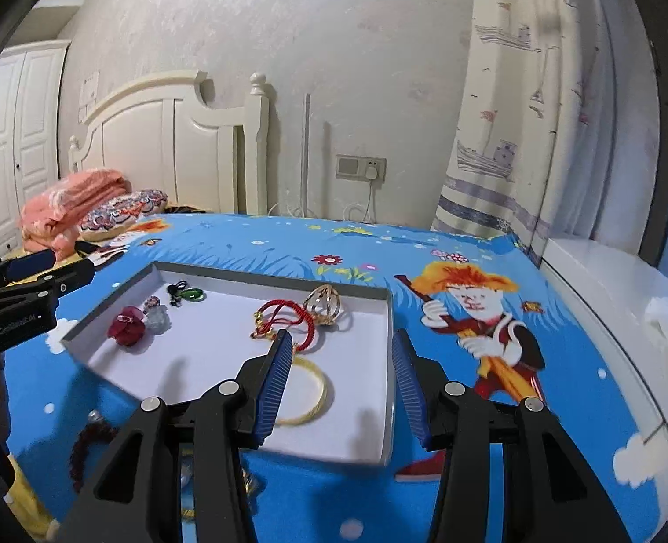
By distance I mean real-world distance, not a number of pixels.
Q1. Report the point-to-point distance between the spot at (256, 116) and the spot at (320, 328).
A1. 85.9 cm

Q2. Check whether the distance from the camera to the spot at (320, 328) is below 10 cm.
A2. no

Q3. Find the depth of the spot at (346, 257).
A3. 38.9 cm

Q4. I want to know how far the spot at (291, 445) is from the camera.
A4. 14.6 cm

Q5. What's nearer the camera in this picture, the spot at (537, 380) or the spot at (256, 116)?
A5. the spot at (537, 380)

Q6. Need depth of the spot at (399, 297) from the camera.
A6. 30.6 cm

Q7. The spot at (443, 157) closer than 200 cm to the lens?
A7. yes

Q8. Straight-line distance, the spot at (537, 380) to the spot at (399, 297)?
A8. 18.1 cm

